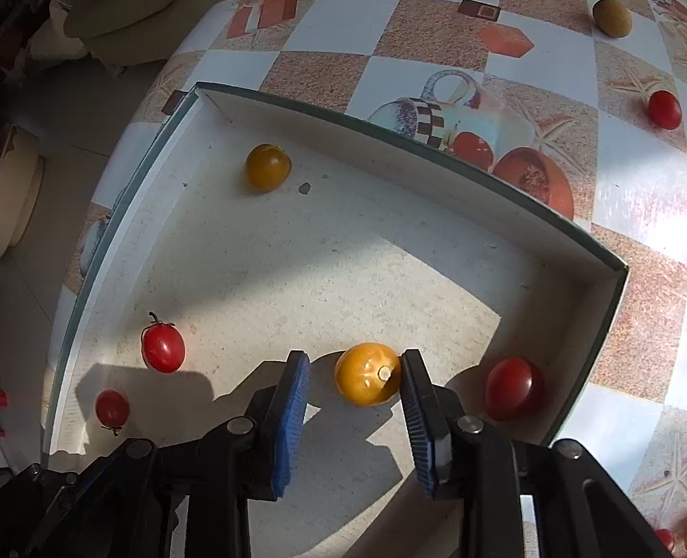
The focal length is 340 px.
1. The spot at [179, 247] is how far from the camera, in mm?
171 millimeters.
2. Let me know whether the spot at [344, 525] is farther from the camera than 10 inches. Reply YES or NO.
NO.
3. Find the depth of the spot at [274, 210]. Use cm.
15.8 centimeters.
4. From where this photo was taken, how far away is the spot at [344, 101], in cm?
16.2 centimeters.
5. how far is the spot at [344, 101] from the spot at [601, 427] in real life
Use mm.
199 millimeters.
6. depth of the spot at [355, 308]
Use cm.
13.9 centimeters.
